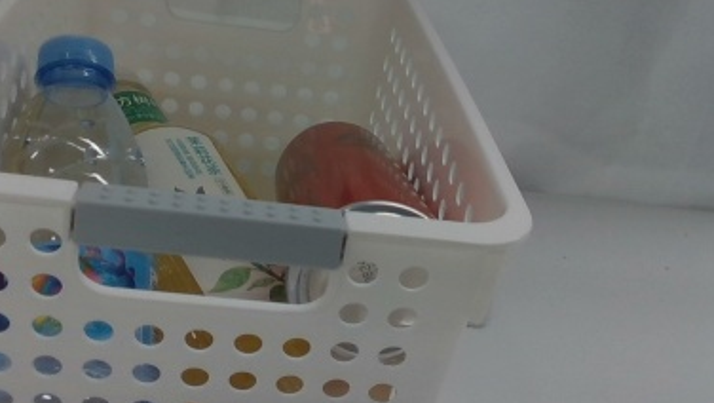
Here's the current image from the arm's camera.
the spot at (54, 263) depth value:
9.1in
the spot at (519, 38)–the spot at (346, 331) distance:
12.4in
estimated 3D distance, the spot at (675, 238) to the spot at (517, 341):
5.4in
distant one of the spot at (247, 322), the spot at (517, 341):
the spot at (517, 341)
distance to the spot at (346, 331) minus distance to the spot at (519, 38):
-10.5in
